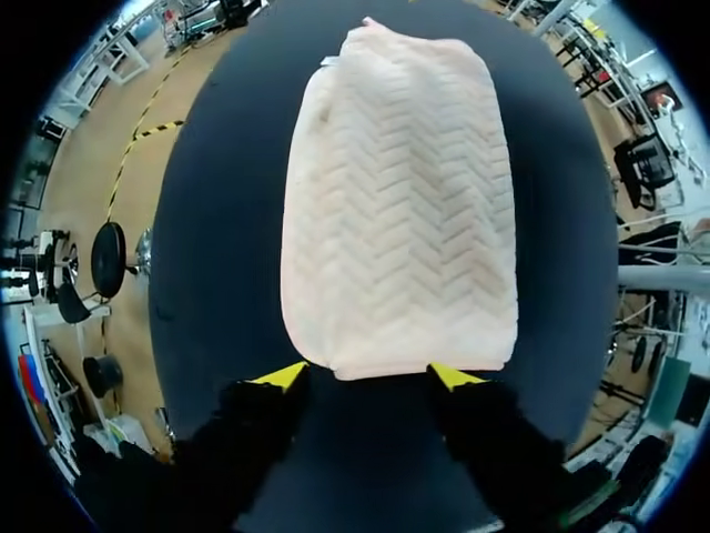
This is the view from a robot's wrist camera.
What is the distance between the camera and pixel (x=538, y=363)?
Its depth is about 21.3 centimeters.
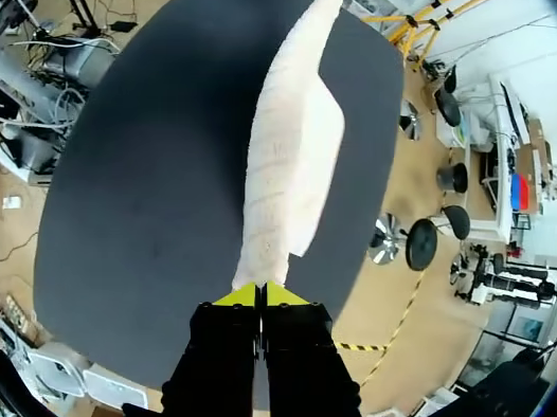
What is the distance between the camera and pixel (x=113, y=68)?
Its depth is about 30.5 centimeters.
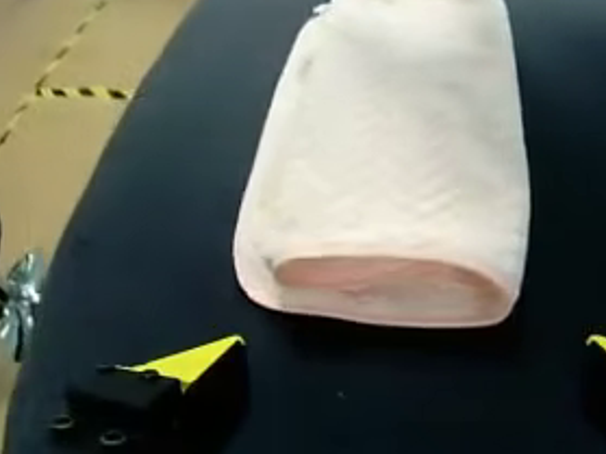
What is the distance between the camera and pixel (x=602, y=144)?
Its depth is about 31.6 centimeters.
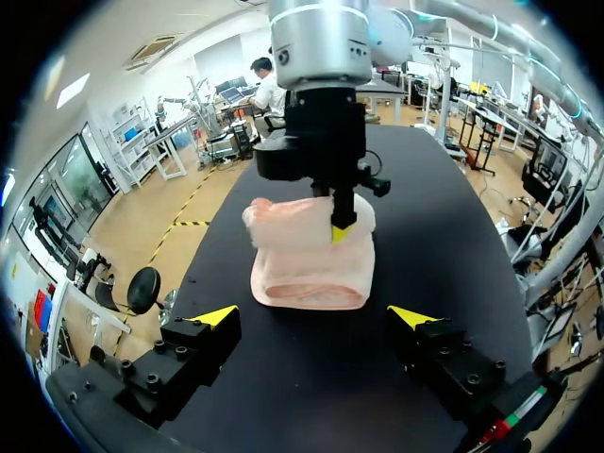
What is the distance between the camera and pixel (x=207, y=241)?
Its depth is about 41.1 centimeters.
